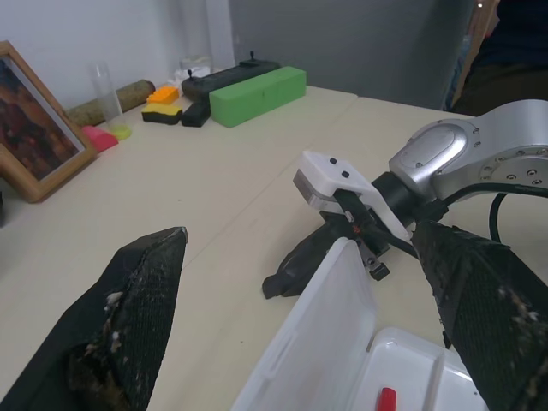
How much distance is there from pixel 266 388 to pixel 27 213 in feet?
1.36

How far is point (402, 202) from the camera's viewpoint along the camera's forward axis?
0.27 meters

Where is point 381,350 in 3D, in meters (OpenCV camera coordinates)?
(0.083, 0.111, 0.258)

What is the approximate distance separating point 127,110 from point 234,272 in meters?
0.47

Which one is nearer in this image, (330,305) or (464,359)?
(464,359)

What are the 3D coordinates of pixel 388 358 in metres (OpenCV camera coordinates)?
(0.086, 0.114, 0.253)

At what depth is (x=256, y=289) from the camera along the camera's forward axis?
12.07 inches

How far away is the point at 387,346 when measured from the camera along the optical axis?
0.26 metres

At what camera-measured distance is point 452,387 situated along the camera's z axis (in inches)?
9.18

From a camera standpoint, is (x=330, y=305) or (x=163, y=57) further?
(x=163, y=57)

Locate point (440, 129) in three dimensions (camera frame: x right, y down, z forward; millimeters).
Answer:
(132, -61, 265)

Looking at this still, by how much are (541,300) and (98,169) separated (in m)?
0.54

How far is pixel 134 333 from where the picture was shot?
65 millimetres

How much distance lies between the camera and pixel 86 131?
54.2cm

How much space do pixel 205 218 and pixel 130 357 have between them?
13.01 inches

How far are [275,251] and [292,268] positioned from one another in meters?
0.05

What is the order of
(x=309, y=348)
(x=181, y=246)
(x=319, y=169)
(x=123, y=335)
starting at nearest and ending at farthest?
(x=123, y=335) < (x=181, y=246) < (x=309, y=348) < (x=319, y=169)

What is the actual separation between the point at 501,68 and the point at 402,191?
858 millimetres

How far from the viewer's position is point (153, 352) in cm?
7.4

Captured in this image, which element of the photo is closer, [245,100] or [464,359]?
[464,359]

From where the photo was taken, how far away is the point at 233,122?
578 mm

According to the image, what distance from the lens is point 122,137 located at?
560 millimetres

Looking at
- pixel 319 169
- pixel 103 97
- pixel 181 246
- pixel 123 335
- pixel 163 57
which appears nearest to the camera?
pixel 123 335
